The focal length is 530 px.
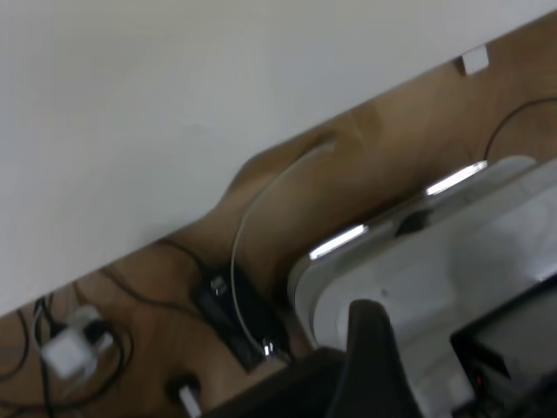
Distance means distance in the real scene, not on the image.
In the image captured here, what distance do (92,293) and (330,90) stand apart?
420mm

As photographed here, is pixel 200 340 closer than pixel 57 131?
No

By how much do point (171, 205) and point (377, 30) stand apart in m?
0.217

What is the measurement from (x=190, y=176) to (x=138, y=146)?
1.76 inches

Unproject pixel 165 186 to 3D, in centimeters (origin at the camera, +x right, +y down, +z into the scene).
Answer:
(-9.3, -2.2, 41.7)

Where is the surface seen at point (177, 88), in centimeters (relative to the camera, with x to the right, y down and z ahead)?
(-8.2, -9.8, 41.4)

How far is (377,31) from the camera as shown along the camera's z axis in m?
0.433

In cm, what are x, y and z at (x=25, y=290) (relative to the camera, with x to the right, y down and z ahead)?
(-19.5, 5.7, 40.6)

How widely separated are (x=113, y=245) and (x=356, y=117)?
393mm

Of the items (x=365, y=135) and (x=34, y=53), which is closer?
(x=34, y=53)

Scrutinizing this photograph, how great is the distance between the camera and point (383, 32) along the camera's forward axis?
0.434 metres

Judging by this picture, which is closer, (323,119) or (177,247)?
(323,119)

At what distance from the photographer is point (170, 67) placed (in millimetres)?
412

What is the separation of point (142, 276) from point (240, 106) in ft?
1.116

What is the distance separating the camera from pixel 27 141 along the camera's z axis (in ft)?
1.316

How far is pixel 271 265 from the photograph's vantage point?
0.691 meters

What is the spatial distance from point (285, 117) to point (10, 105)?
0.206 meters

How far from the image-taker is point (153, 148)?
41.4 cm

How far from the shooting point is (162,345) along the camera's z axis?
27.15 inches

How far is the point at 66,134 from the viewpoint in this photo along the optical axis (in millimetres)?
405

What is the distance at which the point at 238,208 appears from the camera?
0.676 m
